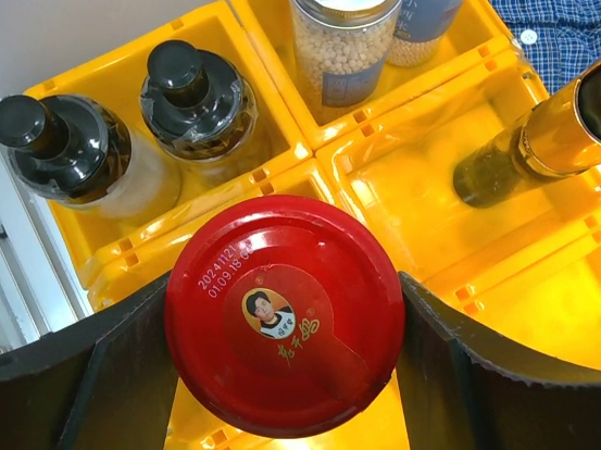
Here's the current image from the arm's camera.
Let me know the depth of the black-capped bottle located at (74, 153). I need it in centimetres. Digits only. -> 21.4
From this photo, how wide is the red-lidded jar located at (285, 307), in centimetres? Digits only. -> 6.4
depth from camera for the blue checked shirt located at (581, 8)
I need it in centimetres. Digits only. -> 33.8
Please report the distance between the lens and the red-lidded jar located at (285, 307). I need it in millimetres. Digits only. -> 112
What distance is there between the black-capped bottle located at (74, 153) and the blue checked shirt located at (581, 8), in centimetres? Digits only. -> 38.6
